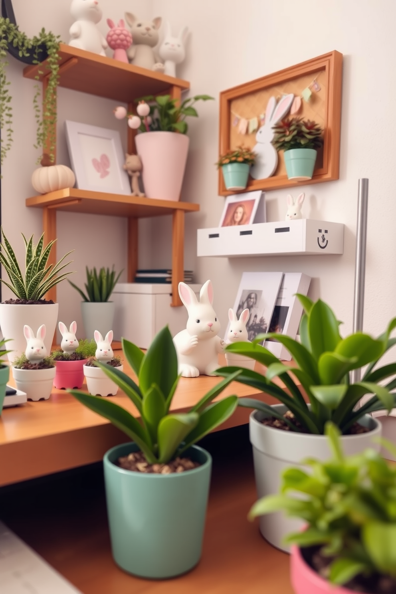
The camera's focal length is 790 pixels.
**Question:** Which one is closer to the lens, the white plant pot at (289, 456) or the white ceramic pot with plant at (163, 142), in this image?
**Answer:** I'd say the white plant pot.

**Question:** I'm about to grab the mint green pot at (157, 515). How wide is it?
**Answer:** It's about 0.11 metres across.

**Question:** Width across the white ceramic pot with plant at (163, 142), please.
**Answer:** Close to 0.11 metres.

